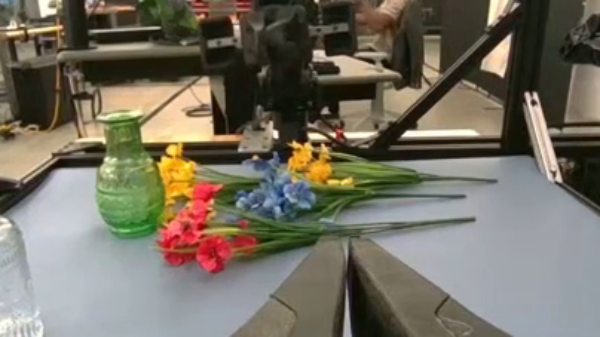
Prompt: Quick sanity check: is the red flower at (213, 254) closer than 53 cm to the end effector tips? Reply YES or NO.
Response: YES

